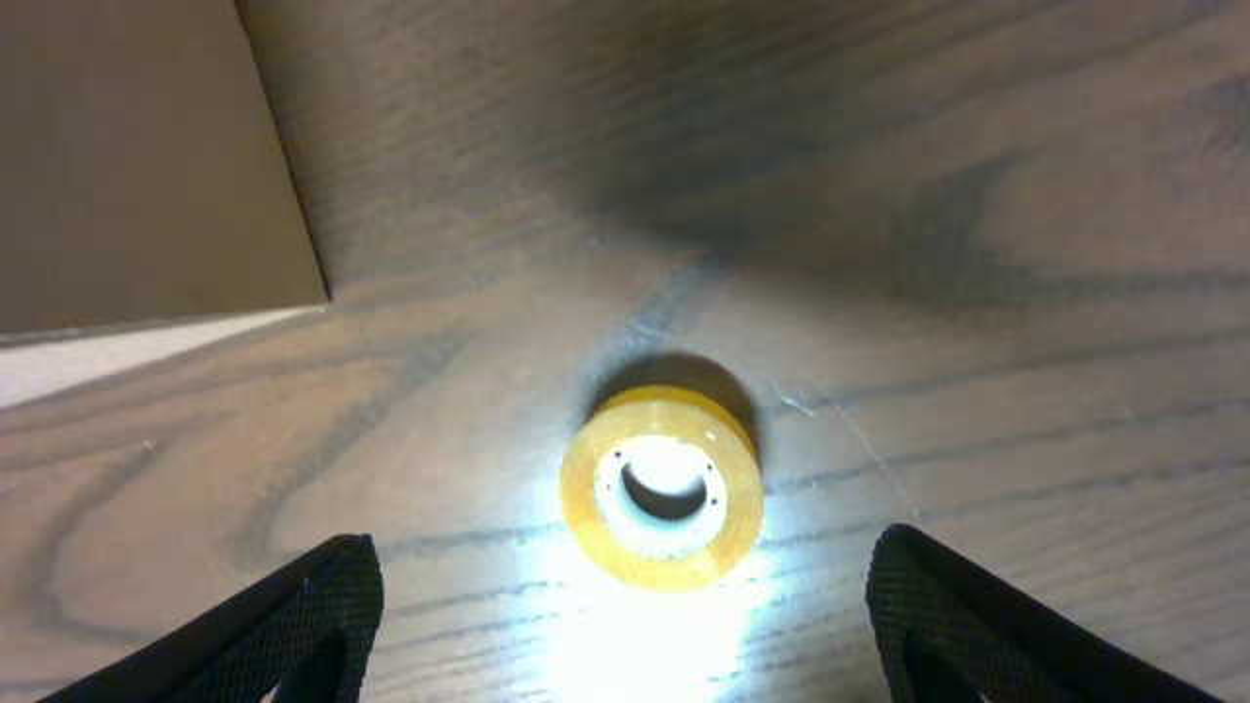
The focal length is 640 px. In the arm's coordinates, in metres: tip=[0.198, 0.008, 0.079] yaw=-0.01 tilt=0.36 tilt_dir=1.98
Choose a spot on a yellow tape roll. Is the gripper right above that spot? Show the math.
Yellow tape roll: at (661, 426)
Going straight down, the gripper lands at: (664, 447)
Gap right in the picture ≈ -0.001 m
Gap up in the picture ≈ 0.006 m
Picture right, in the arm's axes = (cos(yaw), sin(yaw)) = (cos(-0.01), sin(-0.01)) = (1.000, -0.010)
Picture up, in the arm's axes = (-sin(yaw), cos(yaw)) = (0.010, 1.000)
Move = gap right × picture right + gap up × picture up = -0.001 × (1.000, -0.010) + 0.006 × (0.010, 1.000) = (-0.001, 0.006) m
New position = tip + move = (0.198, 0.008) + (-0.001, 0.006) = (0.197, 0.014) m
Length of the move = √((-0.001)² + 0.006²) = 0.006 m
Lined up (within 0.02 m)? 0.006 < 0.02, so yes
